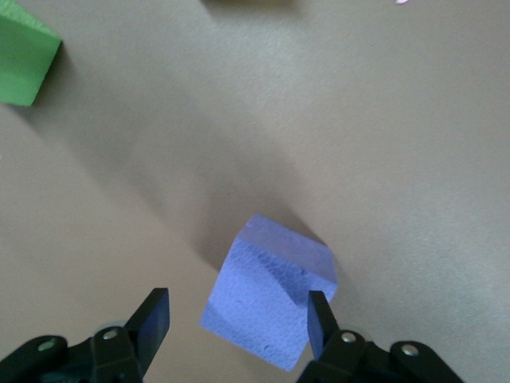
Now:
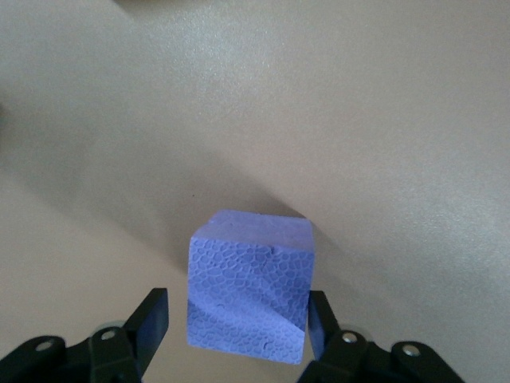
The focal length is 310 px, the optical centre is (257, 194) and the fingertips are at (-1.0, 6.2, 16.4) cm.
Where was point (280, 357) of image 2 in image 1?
[275, 360]
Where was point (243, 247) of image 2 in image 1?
[279, 261]
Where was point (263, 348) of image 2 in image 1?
[263, 349]
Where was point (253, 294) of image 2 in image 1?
[273, 302]
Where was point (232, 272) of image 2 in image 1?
[261, 279]
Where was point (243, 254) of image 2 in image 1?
[276, 267]
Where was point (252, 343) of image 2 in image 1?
[255, 342]
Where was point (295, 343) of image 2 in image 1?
[292, 354]
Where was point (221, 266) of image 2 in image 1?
[253, 271]
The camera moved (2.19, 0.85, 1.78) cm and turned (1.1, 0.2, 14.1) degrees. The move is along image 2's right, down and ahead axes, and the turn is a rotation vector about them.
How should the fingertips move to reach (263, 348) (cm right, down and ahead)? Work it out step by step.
In image 1: (263, 349)
Lens distortion: small
With the camera's turn undone = (263, 349) rotated by (-1.1, -0.2, -14.1) degrees = (301, 350)
Shift in x = 301 - 263 = 38 px
Pixels from centre = 301 - 257 = 44 px
Depth = (focal length * move right - pixels from centre * move ahead) / shift = (310 * 2.19 - 44 * 1.78) / 38 = (678.9 - 78.32) / 38 = 600.58 / 38 = 15.8 cm
Right of the camera = (x - centre x) * depth / focal length = (263 - 257) * 15.8 / 310 = 0.3 cm
Down from the camera = (y - centre y) * depth / focal length = (348 - 194) * 15.8 / 310 = 7.8 cm
From the fingertips = (right, down, depth) - fingertips = (0.3, 7.8, 15.8) - (-1.0, 6.2, 16.4) = (1.3, 1.6, -0.6) cm
Is that point where the fingertips would close? maybe
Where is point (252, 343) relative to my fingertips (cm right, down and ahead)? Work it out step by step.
In image 1: (255, 342)
Lens distortion: small
With the camera's turn undone = (255, 342) rotated by (-1.1, -0.2, -14.1) degrees = (291, 345)
Shift in x = 291 - 252 = 39 px
Pixels from centre = 291 - 257 = 34 px
Depth = (focal length * move right - pixels from centre * move ahead) / shift = (310 * 2.19 - 34 * 1.78) / 39 = (678.9 - 60.52) / 39 = 618.38 / 39 = 15.9 cm
Right of the camera = (x - centre x) * depth / focal length = (252 - 257) * 15.9 / 310 = -0.3 cm
Down from the camera = (y - centre y) * depth / focal length = (343 - 194) * 15.9 / 310 = 7.6 cm
From the fingertips = (right, down, depth) - fingertips = (-0.3, 7.6, 15.9) - (-1.0, 6.2, 16.4) = (0.7, 1.4, -0.5) cm
Is that point where the fingertips would close? maybe
